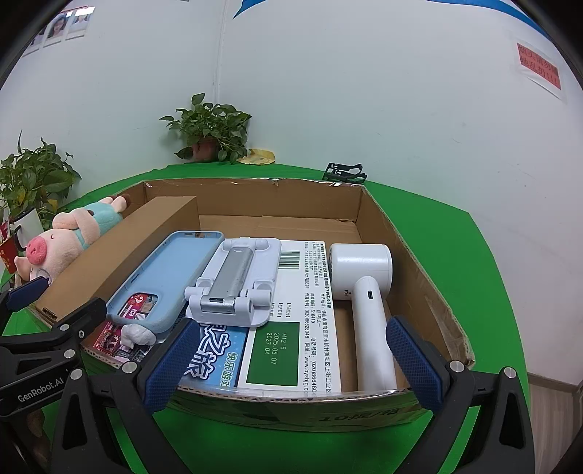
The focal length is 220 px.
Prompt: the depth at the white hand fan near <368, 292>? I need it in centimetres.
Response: 17.2 centimetres

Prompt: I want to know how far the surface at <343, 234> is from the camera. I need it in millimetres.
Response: 336 millimetres

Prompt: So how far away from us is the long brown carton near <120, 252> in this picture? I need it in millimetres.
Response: 177 millimetres

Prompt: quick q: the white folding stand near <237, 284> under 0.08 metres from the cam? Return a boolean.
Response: false

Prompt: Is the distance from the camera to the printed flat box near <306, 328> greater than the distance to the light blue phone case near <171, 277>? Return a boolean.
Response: false

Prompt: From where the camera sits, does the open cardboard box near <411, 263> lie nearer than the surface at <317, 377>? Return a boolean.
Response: false

